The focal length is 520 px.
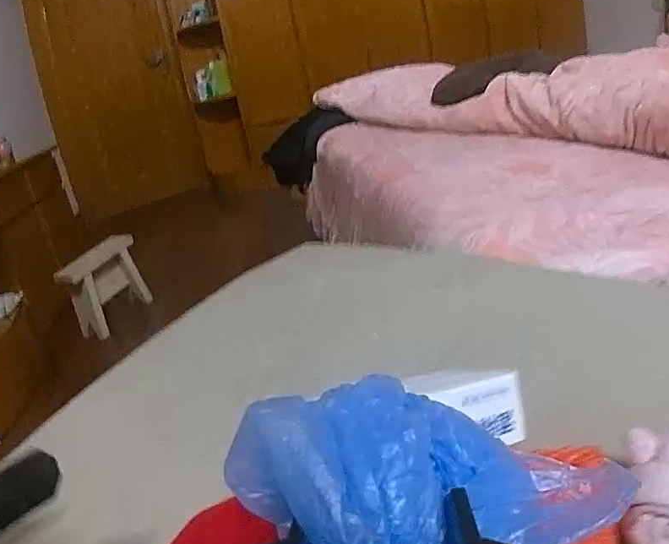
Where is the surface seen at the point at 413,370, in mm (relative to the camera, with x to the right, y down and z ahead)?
(48, 60, 311)

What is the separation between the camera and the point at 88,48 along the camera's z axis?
3.064m

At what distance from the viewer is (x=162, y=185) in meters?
3.518

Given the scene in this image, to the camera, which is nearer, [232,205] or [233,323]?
[233,323]

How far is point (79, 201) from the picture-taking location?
344.2 cm

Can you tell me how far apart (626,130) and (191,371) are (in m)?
0.896

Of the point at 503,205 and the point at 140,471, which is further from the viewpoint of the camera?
the point at 503,205

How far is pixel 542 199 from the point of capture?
2.239 feet

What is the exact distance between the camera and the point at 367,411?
0.117 meters

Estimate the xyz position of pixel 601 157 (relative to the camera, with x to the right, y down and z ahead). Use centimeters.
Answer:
(48.2, -23.4, 85.8)

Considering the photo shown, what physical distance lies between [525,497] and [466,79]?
4.199ft

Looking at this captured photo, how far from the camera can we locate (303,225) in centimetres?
234.2

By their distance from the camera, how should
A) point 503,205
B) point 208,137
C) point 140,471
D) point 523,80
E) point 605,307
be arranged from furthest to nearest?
point 208,137 > point 523,80 > point 503,205 > point 605,307 > point 140,471

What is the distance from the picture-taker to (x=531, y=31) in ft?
9.795

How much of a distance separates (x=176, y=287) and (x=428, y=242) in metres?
1.525

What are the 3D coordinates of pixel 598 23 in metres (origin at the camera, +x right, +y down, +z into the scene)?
(1.649, -1.751, 2.840)

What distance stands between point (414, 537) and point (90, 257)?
186.3 centimetres

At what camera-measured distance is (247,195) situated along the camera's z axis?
3.086m

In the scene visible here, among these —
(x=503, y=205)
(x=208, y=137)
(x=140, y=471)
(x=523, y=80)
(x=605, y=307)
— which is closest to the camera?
(x=140, y=471)

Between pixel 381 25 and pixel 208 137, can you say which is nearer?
pixel 381 25

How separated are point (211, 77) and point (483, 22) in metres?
1.681

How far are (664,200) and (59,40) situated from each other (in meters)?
3.691

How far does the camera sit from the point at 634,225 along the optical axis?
58.3 centimetres
